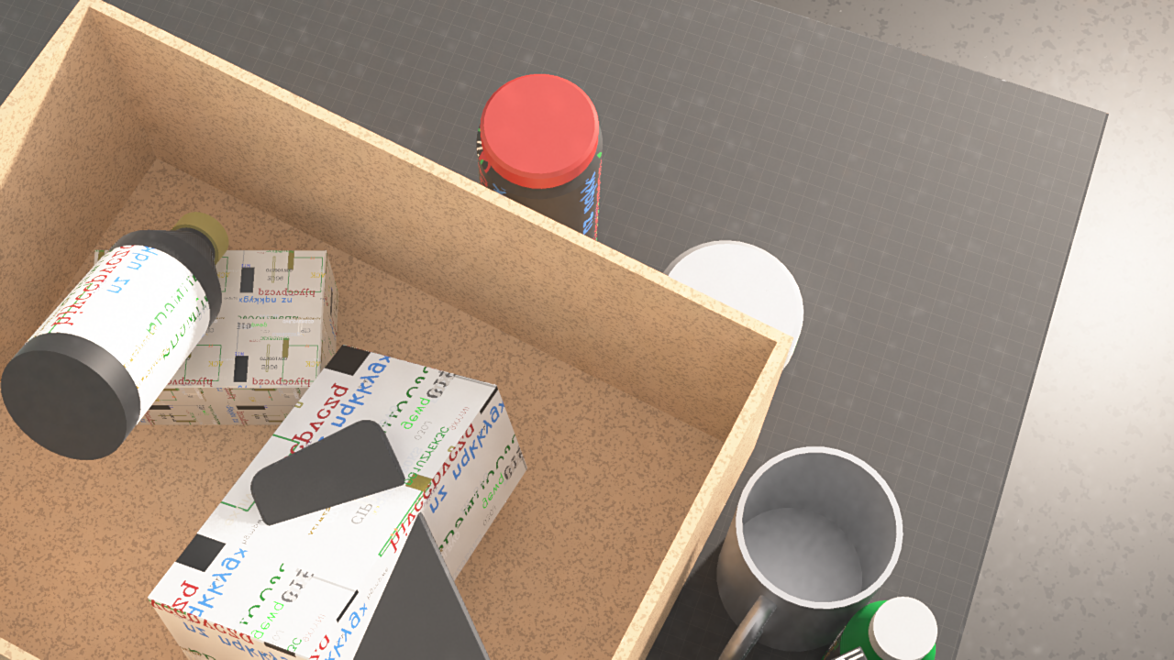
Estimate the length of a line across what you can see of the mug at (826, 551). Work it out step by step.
Real size ≈ 9.4 cm
Opposite edges: (720, 554), (899, 550)
Size in pixels = √((899 − 720)² + (554 − 550)²) = 179 px
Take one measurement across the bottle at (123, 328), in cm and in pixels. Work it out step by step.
Real size ≈ 6.3 cm
Opposite edges: (75, 287), (174, 373)
Size in pixels = √((174 − 75)² + (373 − 287)²) = 131 px
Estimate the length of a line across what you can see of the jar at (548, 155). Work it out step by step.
Real size ≈ 6.4 cm
Opposite edges: (477, 151), (601, 159)
Size in pixels = √((601 − 477)² + (159 − 151)²) = 124 px
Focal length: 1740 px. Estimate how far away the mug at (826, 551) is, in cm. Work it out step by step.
Depth = focal length × real size ÷ size in pixels = 1740 × 9.4 ÷ 179 = 91.4 cm
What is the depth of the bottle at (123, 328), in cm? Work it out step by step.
Depth = focal length × real size ÷ size in pixels = 1740 × 6.3 ÷ 131 = 83.7 cm
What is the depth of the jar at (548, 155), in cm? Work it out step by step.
Depth = focal length × real size ÷ size in pixels = 1740 × 6.4 ÷ 124 = 89.8 cm
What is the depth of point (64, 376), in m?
0.806
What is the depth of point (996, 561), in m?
1.611
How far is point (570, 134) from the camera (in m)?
0.889
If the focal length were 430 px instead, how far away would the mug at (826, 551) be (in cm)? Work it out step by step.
Depth = focal length × real size ÷ size in pixels = 430 × 9.4 ÷ 179 = 22.6 cm
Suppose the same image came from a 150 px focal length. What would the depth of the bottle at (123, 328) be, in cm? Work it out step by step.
Depth = focal length × real size ÷ size in pixels = 150 × 6.3 ÷ 131 = 7.2 cm
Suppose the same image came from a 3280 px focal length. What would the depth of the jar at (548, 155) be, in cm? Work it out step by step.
Depth = focal length × real size ÷ size in pixels = 3280 × 6.4 ÷ 124 = 169.3 cm
